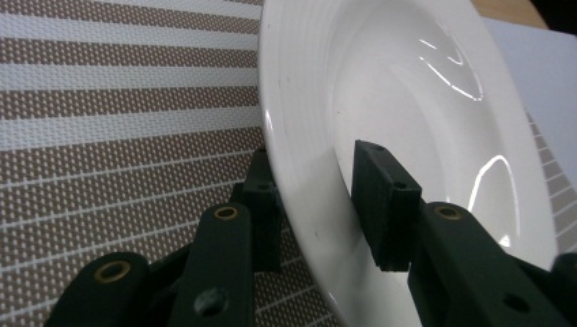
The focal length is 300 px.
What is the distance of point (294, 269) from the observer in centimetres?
12.4

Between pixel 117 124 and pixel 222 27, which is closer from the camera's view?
pixel 117 124

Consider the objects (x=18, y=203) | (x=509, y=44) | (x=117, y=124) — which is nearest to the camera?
(x=18, y=203)

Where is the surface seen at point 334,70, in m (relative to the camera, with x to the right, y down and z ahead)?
(0.020, -0.041, 0.131)

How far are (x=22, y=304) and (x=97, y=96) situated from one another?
74mm

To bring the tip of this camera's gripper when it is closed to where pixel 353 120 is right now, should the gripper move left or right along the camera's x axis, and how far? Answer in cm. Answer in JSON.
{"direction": "right", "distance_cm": 2.2}

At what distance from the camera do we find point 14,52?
10.9 cm

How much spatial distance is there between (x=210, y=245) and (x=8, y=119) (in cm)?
9.4

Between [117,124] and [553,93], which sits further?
[553,93]

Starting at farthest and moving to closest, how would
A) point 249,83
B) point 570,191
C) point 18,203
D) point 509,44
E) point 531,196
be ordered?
point 509,44 → point 570,191 → point 531,196 → point 249,83 → point 18,203

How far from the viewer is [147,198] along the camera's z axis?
110 millimetres

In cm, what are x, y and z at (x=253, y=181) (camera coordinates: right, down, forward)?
(-1.0, 0.5, 8.2)

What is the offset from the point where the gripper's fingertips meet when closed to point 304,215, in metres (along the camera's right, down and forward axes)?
(-0.005, 0.007, -0.032)

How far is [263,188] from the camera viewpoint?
80 millimetres

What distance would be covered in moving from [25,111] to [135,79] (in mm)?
39

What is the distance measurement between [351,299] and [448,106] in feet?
0.496

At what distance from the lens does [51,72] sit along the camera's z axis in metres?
0.112

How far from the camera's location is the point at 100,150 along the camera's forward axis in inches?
4.29

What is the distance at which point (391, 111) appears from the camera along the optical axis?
0.165m

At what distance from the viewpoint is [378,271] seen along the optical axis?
9.1cm

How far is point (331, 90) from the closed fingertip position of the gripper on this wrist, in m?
0.044

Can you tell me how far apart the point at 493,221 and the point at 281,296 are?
0.435 feet

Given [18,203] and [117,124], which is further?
[117,124]

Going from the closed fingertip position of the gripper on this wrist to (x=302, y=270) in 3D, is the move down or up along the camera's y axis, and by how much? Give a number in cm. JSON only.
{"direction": "down", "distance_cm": 3.8}

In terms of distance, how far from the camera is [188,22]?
0.486 ft

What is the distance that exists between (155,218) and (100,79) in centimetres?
6.2

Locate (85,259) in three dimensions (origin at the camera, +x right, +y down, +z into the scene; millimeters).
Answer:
(-66, 31, 95)
